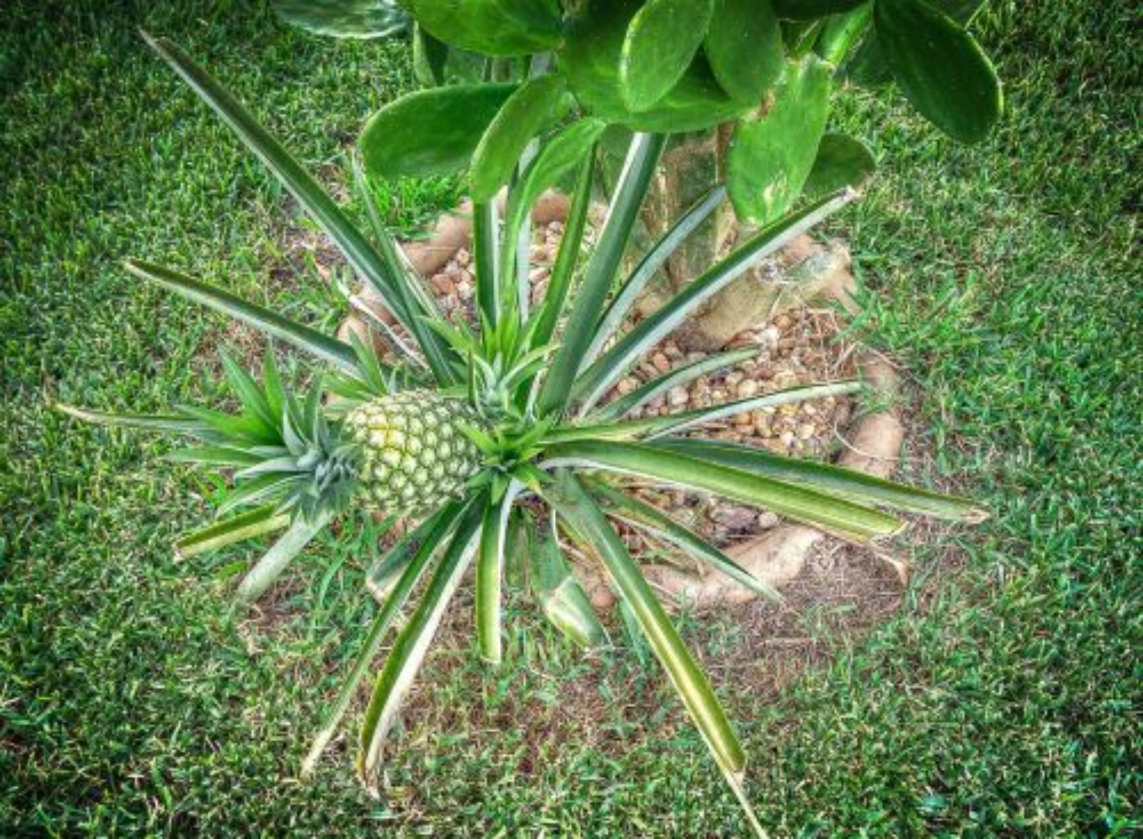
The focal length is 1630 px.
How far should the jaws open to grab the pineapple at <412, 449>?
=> Around 0.12 meters.
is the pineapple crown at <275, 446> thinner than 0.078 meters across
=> No.
